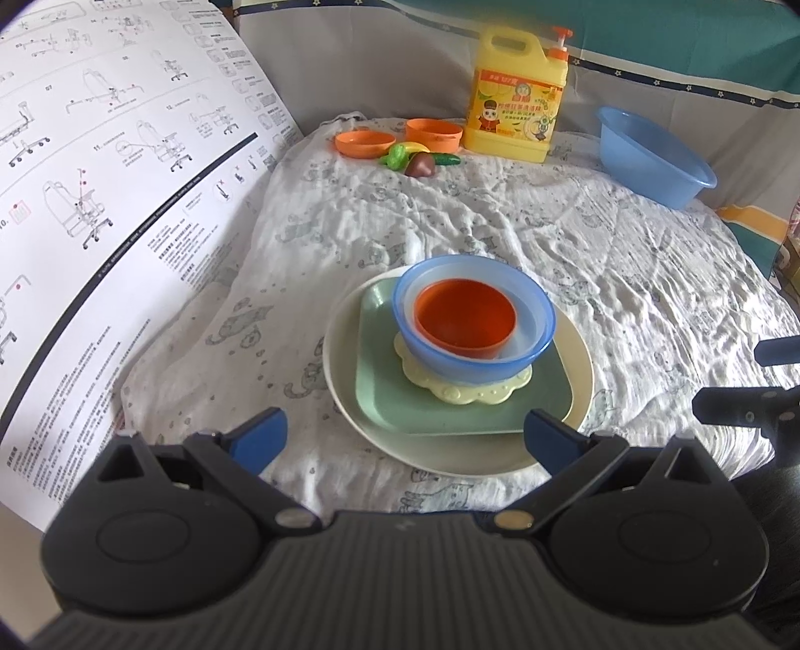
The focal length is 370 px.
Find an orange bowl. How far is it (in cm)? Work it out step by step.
Location: (465, 317)
Opposite edges: (419, 293), (509, 338)
Size in the image = sqrt((509 - 419)^2 + (338 - 293)^2) = 101 px
Real size: about 6.5 cm
Distance = focal length * real size / size in the image = 370 * 6.5 / 101 = 23.8 cm
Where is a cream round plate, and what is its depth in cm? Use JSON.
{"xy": [465, 454], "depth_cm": 19.9}
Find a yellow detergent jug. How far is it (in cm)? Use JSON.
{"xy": [518, 86], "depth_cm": 47.7}
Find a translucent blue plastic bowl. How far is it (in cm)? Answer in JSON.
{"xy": [640, 152], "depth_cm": 47.1}
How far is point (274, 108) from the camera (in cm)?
60.7
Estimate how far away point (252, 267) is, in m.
0.328
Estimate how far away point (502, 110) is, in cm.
50.8
